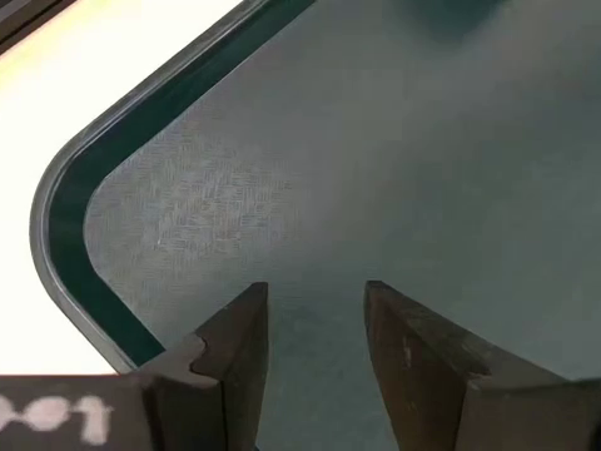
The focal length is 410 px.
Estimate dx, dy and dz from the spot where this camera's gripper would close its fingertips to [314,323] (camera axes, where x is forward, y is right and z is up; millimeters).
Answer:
(137, 3, -40)

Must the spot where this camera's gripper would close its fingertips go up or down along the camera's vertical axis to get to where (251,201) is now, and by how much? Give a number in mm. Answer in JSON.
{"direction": "up", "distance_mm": 35}

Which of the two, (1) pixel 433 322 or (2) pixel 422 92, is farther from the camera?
(2) pixel 422 92

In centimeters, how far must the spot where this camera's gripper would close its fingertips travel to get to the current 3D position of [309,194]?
15.3

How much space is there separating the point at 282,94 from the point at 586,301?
0.242 meters

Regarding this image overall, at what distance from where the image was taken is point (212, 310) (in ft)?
0.788

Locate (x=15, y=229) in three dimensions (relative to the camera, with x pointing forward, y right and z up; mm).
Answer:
(233, -170, -3)

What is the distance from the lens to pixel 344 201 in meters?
0.260

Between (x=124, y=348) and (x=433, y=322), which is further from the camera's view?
(x=124, y=348)

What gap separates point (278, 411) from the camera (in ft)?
0.778

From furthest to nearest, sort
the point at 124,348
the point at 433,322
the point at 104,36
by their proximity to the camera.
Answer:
the point at 104,36, the point at 124,348, the point at 433,322

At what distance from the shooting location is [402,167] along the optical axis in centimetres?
26.8

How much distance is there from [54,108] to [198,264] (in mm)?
133

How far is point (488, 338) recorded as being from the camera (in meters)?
0.260

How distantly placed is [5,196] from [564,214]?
357mm

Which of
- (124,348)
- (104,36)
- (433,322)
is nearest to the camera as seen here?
(433,322)

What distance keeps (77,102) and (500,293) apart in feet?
0.968

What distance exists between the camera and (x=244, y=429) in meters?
0.070

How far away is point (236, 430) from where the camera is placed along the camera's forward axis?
0.204ft

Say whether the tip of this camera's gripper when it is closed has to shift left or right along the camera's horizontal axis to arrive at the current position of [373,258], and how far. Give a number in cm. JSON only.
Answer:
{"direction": "right", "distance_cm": 4.0}

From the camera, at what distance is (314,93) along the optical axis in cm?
26.7

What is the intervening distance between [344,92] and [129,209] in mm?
157

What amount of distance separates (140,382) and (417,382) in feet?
0.183

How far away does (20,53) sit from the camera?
0.247 m

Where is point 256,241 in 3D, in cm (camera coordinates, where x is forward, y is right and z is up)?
(24.9, -2.8, -1.0)

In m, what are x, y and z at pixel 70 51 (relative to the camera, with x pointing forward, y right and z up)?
(0.251, -0.146, 0.110)

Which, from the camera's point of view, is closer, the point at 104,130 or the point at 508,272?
the point at 104,130
